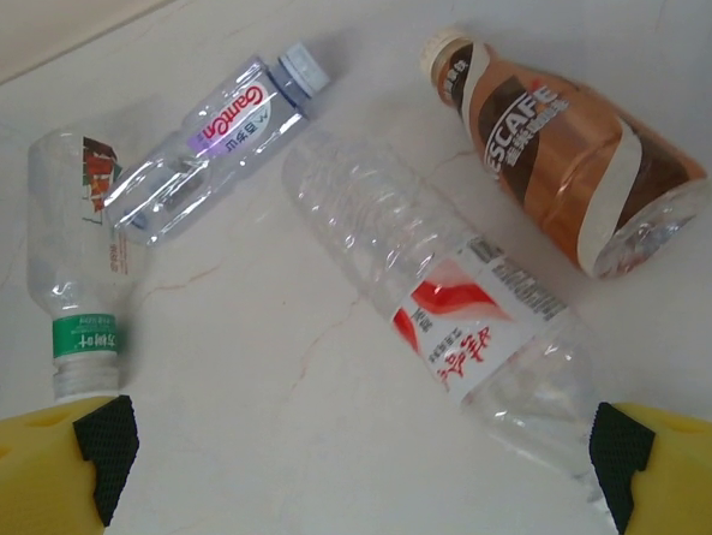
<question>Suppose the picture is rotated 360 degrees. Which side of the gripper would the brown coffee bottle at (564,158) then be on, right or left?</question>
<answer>Right.</answer>
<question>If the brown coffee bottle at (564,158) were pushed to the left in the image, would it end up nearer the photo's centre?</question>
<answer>Yes.</answer>
